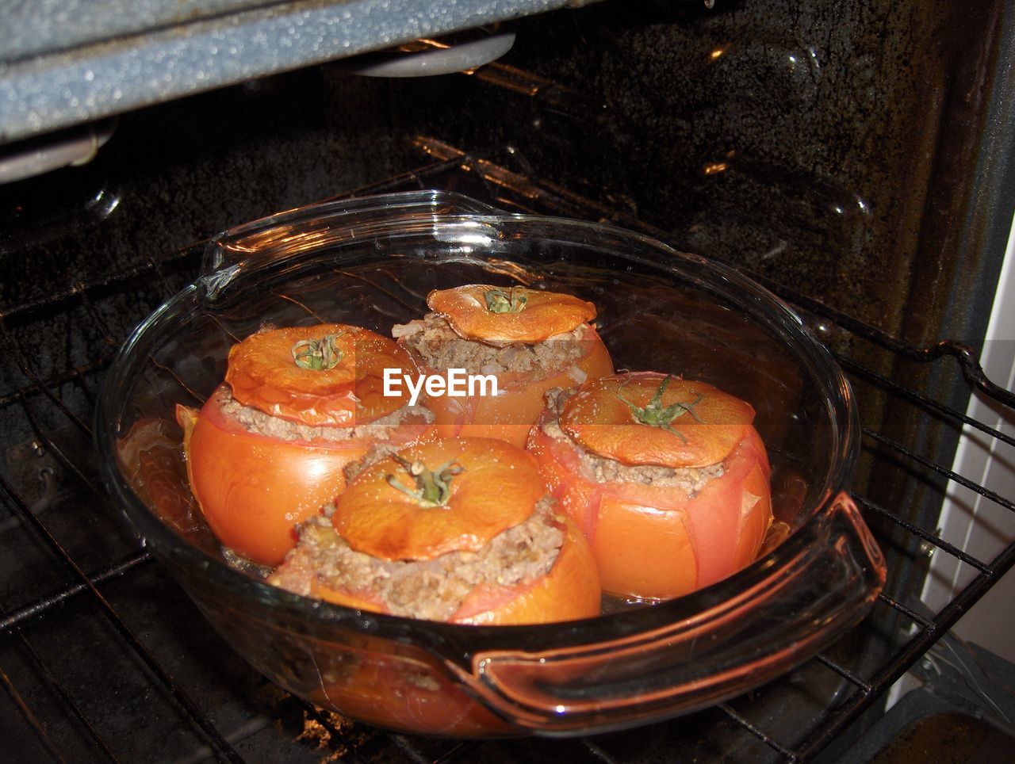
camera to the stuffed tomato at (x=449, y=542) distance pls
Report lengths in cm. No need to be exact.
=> ~36 centimeters
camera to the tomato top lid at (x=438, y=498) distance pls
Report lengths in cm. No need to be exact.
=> ~38 centimeters
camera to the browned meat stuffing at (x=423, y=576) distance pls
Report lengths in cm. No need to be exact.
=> ~36 centimeters
